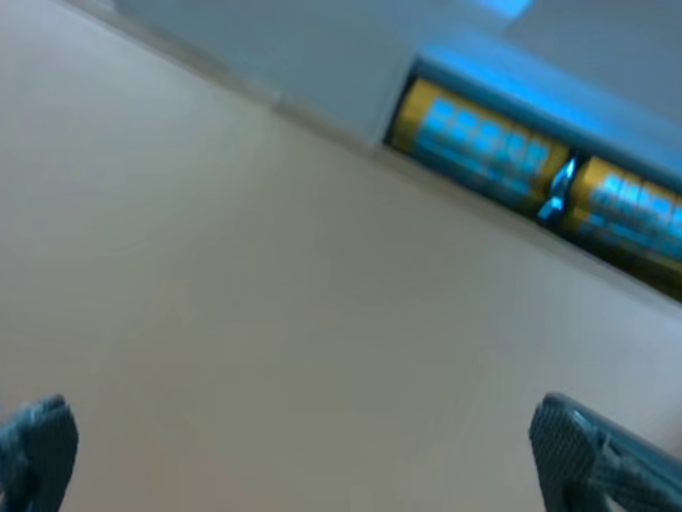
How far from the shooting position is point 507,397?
0.746 metres

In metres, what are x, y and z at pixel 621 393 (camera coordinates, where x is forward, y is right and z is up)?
(0.792, 0.463, -0.227)

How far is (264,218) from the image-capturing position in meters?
0.696

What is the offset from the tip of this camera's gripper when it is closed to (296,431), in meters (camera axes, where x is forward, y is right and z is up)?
(0.568, -0.058, -0.220)

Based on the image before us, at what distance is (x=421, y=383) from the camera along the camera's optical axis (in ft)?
2.348

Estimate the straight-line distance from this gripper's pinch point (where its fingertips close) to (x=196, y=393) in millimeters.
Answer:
598

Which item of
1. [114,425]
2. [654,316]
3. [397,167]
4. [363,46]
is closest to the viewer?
[114,425]

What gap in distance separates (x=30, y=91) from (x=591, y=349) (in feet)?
3.177

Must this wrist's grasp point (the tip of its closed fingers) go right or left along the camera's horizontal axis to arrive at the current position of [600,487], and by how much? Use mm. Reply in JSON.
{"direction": "right", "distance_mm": 51}

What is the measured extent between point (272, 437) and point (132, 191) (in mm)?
410

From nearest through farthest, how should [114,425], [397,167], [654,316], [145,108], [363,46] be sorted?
[114,425] < [145,108] < [397,167] < [654,316] < [363,46]

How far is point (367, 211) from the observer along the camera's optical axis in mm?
738

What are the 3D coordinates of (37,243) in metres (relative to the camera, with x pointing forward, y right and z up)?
(0.613, -0.424, 0.017)

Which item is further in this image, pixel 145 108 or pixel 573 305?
pixel 573 305

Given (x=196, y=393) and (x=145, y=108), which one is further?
(x=145, y=108)

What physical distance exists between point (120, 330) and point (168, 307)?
2.83 inches

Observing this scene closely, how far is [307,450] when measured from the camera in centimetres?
66.3

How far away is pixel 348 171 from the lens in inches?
29.27

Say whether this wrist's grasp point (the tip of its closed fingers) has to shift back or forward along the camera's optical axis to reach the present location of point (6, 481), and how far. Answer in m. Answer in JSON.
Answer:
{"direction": "back", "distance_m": 0.024}

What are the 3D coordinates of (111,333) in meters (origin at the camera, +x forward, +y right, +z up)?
(0.619, -0.320, -0.108)

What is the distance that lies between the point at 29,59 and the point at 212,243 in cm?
38.7

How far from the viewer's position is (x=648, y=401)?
802 mm

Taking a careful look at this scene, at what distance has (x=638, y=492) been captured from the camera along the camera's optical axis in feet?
0.226

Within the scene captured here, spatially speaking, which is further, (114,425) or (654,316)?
(654,316)

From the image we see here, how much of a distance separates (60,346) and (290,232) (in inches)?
14.14

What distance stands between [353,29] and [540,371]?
71.1cm

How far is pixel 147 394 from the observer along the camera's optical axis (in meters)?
0.620
